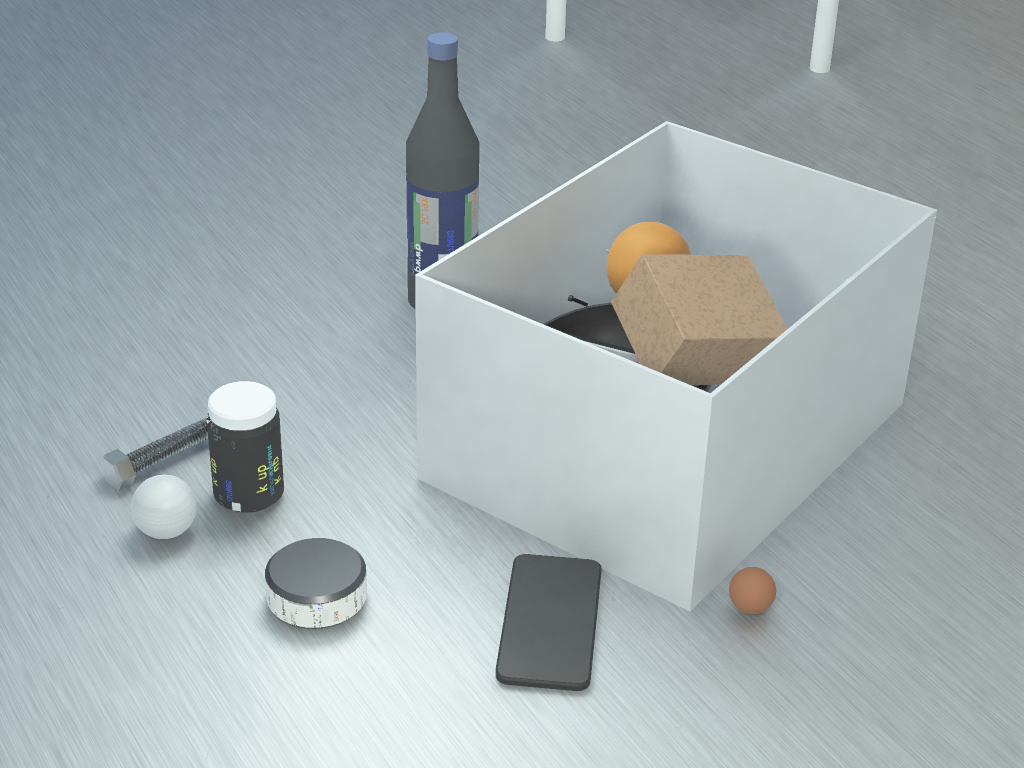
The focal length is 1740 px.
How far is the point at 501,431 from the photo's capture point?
1.525m

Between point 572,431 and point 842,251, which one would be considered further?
point 842,251

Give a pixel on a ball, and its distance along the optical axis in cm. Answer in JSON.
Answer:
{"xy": [163, 506], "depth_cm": 150.9}

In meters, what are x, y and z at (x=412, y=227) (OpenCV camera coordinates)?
(-0.104, -0.164, 1.825)

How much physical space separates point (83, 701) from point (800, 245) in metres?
0.819

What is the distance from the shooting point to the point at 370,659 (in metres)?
1.422

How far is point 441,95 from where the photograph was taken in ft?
5.737

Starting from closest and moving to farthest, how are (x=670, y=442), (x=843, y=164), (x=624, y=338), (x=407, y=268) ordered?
1. (x=670, y=442)
2. (x=624, y=338)
3. (x=407, y=268)
4. (x=843, y=164)

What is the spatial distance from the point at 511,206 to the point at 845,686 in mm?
855

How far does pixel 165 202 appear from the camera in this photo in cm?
206.7

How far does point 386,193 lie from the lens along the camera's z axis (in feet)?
6.885

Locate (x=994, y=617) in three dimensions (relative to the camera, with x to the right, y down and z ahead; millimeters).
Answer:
(411, 199, 1482)

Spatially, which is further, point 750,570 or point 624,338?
point 624,338

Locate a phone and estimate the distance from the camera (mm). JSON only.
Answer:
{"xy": [549, 623], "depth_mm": 1451}

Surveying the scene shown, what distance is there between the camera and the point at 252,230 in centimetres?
201.5

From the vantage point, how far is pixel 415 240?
1829 millimetres

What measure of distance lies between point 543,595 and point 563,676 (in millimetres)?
100

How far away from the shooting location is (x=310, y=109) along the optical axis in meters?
2.290

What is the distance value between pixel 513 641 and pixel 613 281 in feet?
1.182
